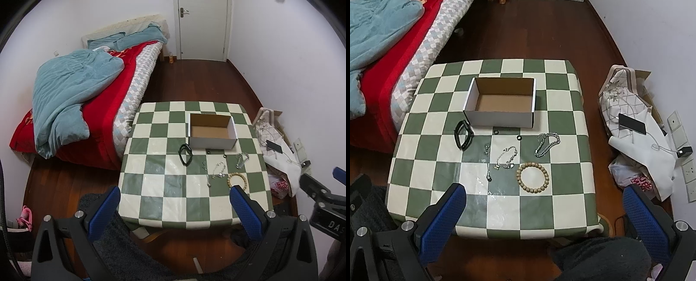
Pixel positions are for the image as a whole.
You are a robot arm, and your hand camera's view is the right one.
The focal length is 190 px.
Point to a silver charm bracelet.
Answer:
[506, 157]

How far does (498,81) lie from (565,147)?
0.267m

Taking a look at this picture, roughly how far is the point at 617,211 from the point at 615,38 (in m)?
1.368

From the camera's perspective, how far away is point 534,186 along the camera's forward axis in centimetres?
44.5

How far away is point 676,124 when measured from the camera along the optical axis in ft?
2.276

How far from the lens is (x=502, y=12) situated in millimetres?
1740

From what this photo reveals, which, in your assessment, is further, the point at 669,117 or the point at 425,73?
the point at 669,117

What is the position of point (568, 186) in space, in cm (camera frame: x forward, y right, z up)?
(44.2, 10.8, -11.2)

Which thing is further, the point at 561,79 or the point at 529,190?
the point at 561,79

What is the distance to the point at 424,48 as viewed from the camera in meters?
0.723

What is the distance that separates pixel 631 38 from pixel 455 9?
123.5 centimetres

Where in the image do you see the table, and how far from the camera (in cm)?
[564, 217], 40.6 cm

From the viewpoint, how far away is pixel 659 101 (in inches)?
32.64

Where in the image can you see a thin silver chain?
(487, 160)

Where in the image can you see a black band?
(462, 134)

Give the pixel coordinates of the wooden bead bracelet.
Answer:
(532, 178)

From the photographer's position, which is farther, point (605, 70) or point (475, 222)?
point (605, 70)

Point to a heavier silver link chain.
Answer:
(547, 144)

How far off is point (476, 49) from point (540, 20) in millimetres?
742

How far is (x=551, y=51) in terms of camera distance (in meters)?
1.371

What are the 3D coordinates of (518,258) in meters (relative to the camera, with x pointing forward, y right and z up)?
(0.740, -0.034, -0.536)

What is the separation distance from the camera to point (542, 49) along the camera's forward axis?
54.51 inches

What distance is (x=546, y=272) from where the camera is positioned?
2.309 ft
